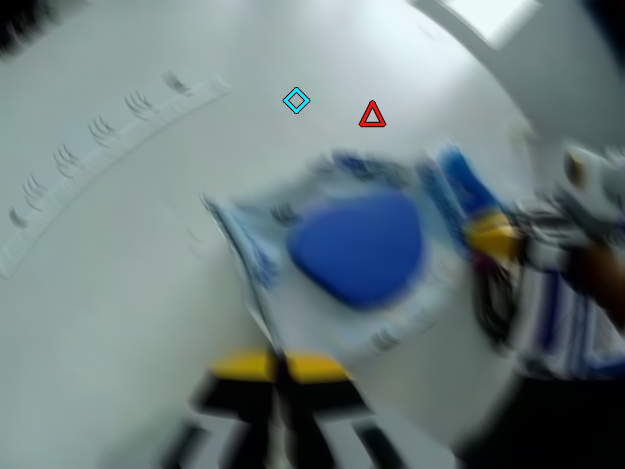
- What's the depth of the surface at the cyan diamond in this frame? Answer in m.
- 0.228 meters
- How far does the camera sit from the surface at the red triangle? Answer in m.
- 0.257 meters
